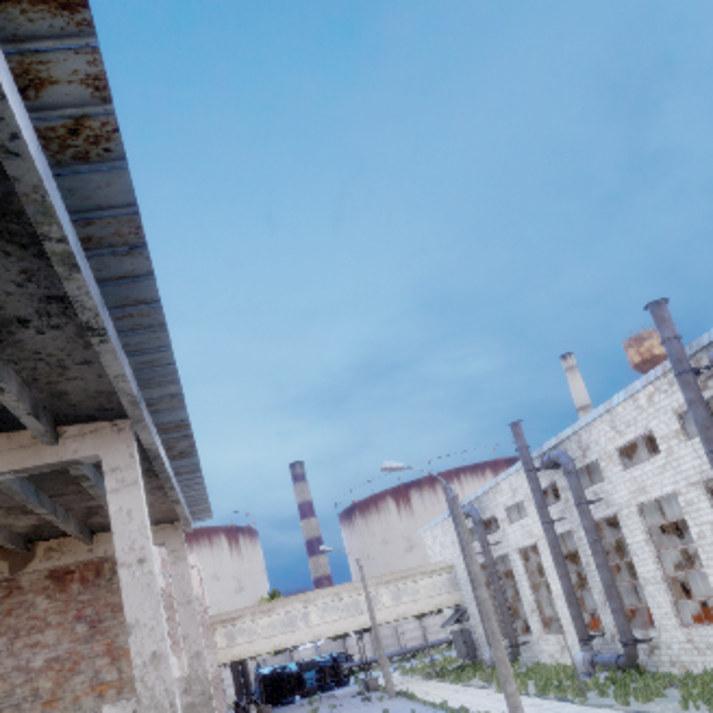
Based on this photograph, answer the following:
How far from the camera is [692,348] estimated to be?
24356 millimetres

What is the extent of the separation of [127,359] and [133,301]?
1.16m

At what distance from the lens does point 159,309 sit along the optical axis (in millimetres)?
6065

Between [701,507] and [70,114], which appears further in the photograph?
[701,507]

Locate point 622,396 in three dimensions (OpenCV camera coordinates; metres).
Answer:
(10.82, 1.79, 28.58)

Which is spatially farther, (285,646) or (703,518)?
(285,646)

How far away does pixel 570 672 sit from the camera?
33266 mm

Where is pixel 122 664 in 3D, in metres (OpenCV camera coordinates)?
(-4.90, 6.47, 13.83)

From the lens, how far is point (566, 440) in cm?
3395

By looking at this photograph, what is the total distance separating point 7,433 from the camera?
7.86 metres

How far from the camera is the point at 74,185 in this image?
14.4 feet

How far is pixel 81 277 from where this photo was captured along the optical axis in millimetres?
4795

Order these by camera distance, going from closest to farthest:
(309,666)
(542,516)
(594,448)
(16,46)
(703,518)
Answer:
(16,46), (703,518), (594,448), (542,516), (309,666)

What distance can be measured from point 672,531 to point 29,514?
53.0m

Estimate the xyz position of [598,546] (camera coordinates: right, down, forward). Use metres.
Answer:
(10.76, 8.59, 30.44)

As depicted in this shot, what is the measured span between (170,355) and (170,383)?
75 centimetres

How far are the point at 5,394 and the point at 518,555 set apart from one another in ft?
128

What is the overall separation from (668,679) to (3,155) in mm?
30696

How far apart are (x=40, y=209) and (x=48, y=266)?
3.73 feet

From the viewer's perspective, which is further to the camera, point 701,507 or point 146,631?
point 701,507

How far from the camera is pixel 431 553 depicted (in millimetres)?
58556

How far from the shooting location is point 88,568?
1449 centimetres

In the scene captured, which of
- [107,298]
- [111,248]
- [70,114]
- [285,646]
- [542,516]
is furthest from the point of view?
[285,646]
